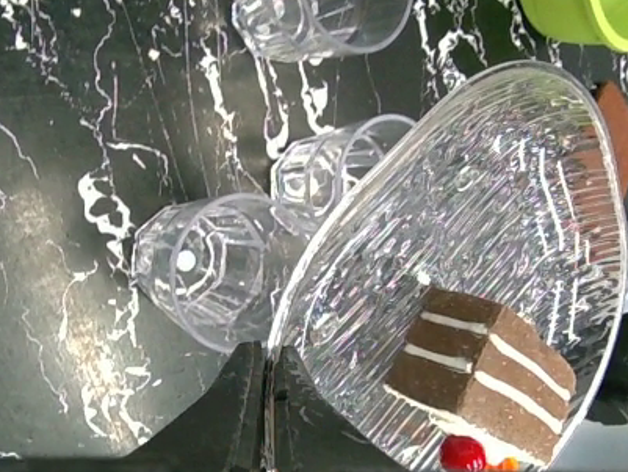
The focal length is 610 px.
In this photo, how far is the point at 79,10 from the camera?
13.54 inches

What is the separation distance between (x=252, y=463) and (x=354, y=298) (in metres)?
0.090

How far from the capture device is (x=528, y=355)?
0.580ft

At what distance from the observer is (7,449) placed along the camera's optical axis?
33.4 cm

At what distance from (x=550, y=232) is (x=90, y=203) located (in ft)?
0.846

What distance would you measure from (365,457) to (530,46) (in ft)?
1.839

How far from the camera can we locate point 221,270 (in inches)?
15.67

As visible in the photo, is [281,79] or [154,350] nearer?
[154,350]

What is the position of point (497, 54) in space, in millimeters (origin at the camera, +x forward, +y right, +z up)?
(548, 157, 156)

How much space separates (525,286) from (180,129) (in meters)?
0.250

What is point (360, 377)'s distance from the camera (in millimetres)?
168

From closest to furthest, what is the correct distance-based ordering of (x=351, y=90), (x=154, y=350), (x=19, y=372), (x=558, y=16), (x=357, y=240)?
(x=357, y=240) < (x=19, y=372) < (x=154, y=350) < (x=351, y=90) < (x=558, y=16)

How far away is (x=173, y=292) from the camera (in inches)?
14.40

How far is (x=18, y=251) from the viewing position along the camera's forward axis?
332 millimetres

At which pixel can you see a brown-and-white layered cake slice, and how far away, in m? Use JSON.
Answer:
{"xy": [484, 370], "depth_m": 0.164}

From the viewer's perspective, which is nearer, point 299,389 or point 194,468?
point 194,468

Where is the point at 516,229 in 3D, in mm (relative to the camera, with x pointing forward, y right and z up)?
(197, 63, 2)

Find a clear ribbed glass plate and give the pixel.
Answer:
[476,190]

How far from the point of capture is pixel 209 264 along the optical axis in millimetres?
393
